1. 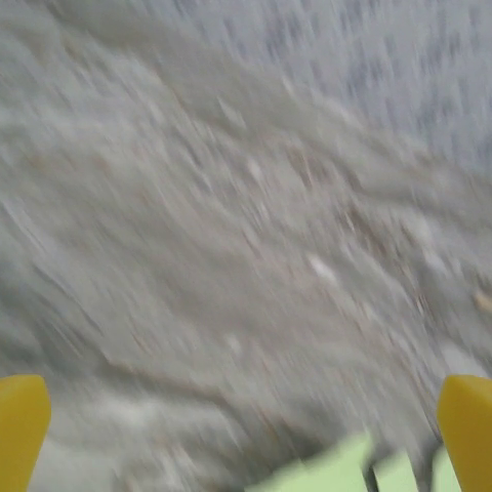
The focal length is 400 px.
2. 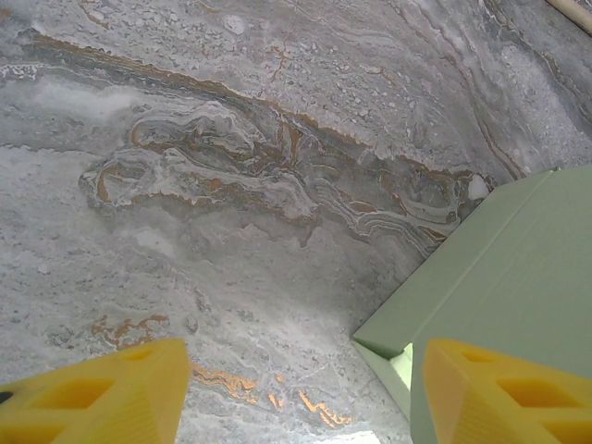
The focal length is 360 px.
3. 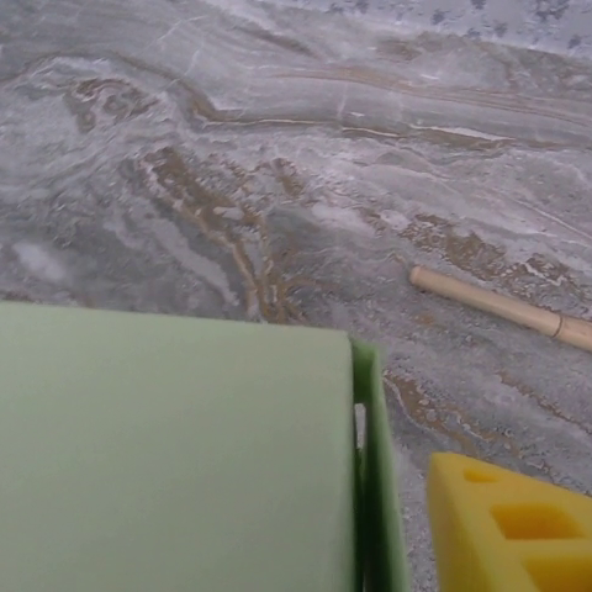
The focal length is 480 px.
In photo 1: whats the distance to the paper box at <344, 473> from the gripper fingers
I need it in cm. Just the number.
21
